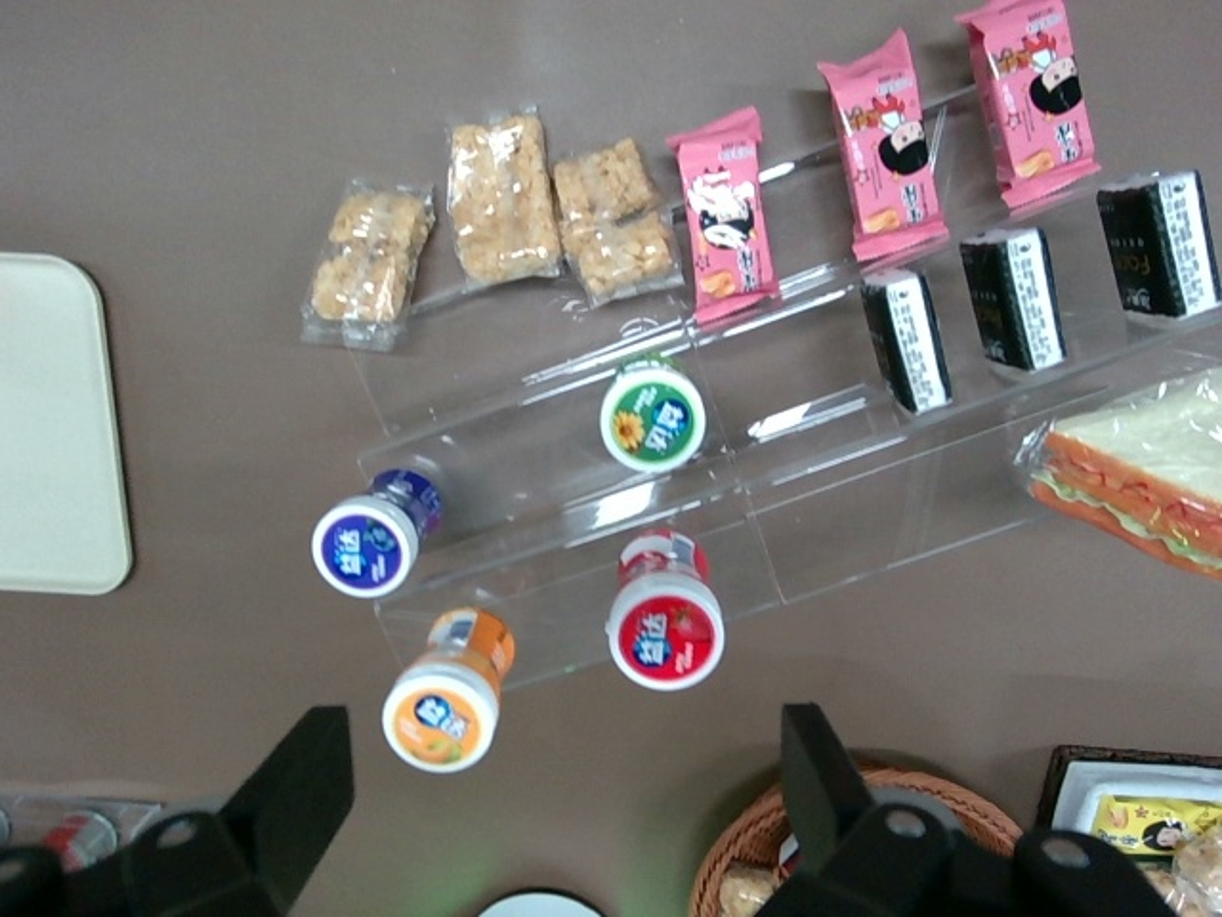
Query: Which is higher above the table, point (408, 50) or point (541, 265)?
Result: It's point (541, 265).
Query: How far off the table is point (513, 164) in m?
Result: Its height is 0.027 m.
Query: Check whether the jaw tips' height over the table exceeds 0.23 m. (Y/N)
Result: Y
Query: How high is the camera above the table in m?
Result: It's 0.546 m up.
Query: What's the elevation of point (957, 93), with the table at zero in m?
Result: Its height is 0.019 m.
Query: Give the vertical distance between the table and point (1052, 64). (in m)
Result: Its height is 0.064 m.
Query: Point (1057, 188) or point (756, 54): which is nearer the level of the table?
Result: Point (756, 54) is lower.
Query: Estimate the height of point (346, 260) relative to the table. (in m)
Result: Its height is 0.035 m.
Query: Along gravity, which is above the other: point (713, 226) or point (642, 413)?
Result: Point (642, 413) is higher.
